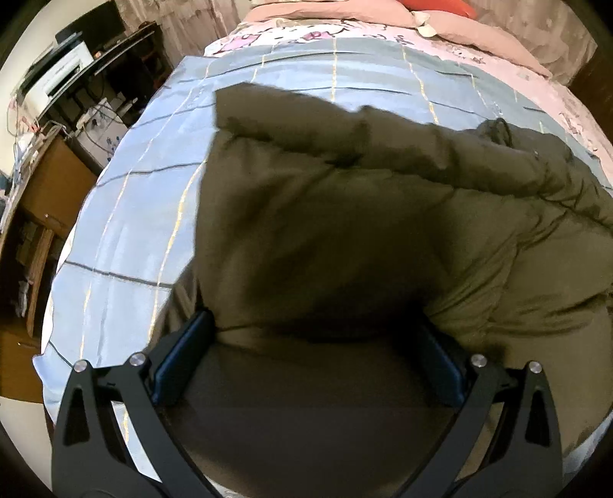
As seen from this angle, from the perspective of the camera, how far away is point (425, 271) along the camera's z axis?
0.299 ft

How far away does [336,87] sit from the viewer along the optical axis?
1.024 feet

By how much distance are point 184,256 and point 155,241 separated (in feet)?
0.17

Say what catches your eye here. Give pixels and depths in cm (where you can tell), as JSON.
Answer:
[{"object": "pale blue checked sheet", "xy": [299, 81], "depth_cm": 33.1}, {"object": "pink patterned sheet", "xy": [402, 35]}, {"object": "white printer-like box", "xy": [61, 72]}, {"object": "bed", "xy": [125, 215], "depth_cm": 25.5}, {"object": "brown cabinet", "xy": [49, 184]}, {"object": "olive-green padded coat", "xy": [325, 215]}]

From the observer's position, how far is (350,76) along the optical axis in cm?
32.5

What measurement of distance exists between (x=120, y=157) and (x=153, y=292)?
0.32m

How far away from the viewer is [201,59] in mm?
439

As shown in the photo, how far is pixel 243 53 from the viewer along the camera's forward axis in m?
0.42

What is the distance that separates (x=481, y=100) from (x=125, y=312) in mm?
656

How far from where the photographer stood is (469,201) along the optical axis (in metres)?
0.08

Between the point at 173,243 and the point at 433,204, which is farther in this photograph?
the point at 173,243

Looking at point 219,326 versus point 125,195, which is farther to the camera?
point 125,195

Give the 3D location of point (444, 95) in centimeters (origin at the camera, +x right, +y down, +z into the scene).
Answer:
(24.1, -26.1, 29.9)

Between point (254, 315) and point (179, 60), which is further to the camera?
point (179, 60)

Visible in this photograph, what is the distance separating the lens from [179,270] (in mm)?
214

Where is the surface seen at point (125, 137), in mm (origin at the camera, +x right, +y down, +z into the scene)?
(-398, -232, 359)

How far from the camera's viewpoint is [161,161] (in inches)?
11.39

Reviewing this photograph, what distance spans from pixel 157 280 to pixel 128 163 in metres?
0.26
